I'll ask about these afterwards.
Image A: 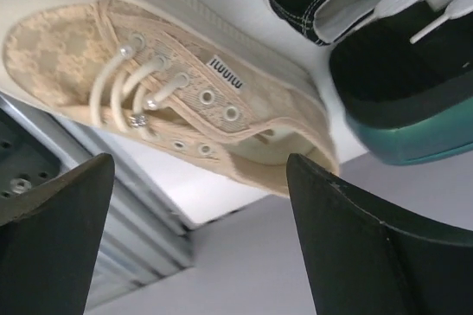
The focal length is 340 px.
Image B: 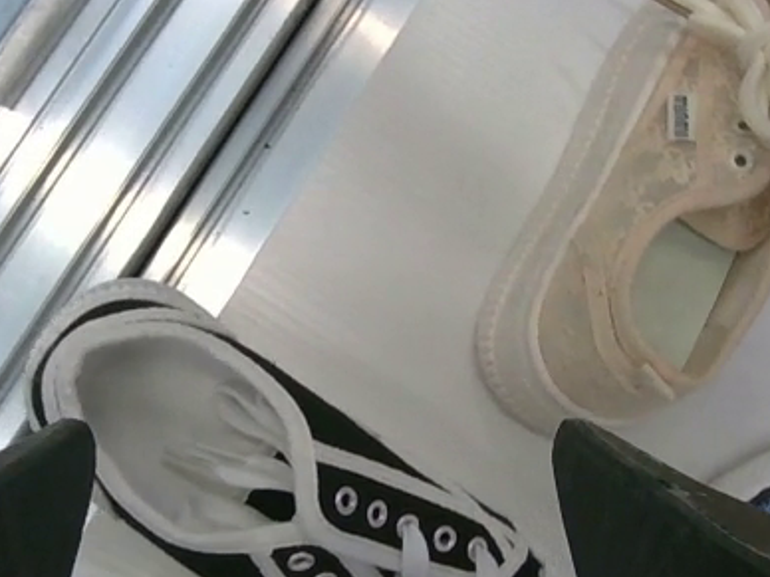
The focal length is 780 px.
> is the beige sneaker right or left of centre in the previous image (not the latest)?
Left
